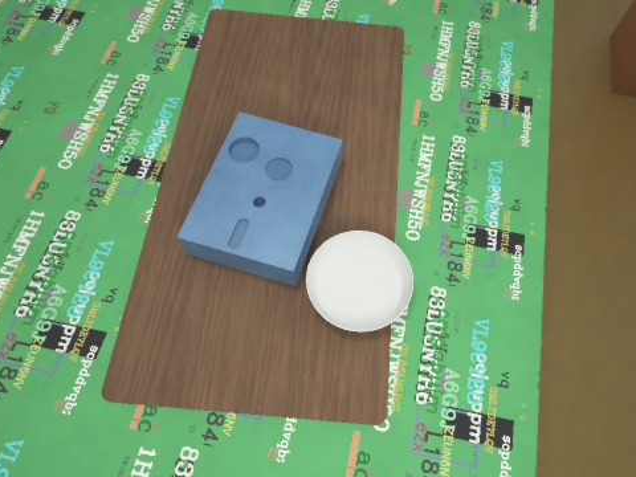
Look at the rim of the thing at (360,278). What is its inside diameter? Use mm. 118 millimeters
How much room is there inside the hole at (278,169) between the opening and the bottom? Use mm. 5 millimeters
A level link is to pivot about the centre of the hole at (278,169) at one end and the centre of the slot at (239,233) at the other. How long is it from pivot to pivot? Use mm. 93 millimeters
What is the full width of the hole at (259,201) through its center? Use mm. 14 millimeters
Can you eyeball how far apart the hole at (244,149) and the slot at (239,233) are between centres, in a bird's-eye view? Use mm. 111 millimeters
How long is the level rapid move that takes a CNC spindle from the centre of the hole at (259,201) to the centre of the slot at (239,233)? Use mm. 45 millimeters
